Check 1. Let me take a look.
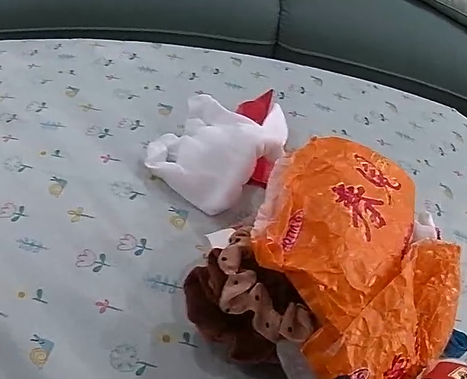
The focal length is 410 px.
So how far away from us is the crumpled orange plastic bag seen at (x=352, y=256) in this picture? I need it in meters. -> 0.186
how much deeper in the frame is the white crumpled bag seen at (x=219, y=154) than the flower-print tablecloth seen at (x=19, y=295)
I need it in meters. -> 0.069
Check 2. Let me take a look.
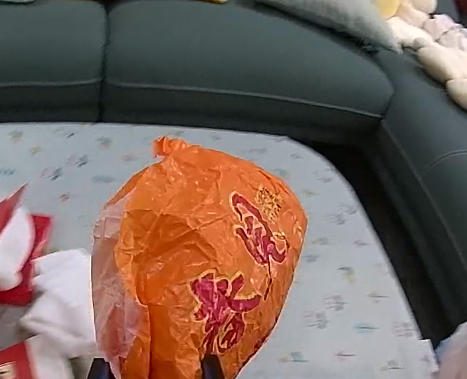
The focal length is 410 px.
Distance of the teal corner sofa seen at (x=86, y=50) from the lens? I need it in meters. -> 0.744
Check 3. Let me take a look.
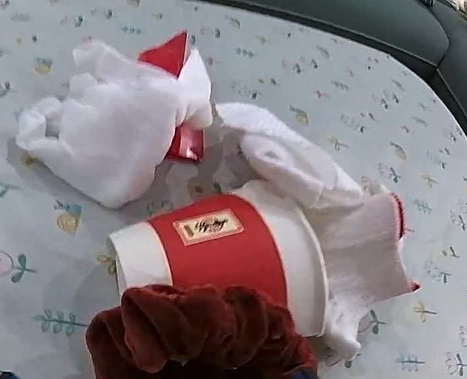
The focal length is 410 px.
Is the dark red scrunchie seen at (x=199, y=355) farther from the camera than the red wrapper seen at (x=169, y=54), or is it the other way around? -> red wrapper
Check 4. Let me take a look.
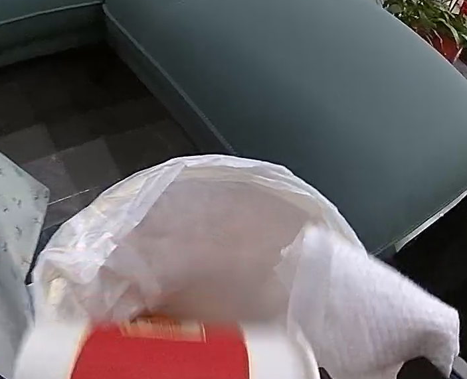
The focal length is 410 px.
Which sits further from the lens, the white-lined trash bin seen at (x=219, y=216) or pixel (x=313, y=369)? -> white-lined trash bin seen at (x=219, y=216)
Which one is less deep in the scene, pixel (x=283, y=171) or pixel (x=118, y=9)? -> pixel (x=283, y=171)
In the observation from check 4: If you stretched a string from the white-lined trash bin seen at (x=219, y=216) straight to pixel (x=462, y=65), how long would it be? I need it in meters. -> 2.869
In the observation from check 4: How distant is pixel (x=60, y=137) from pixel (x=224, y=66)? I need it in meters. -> 0.514
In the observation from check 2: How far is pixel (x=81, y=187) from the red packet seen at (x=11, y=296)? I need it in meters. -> 0.137
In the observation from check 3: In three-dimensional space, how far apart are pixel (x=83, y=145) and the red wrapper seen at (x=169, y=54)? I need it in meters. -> 0.095
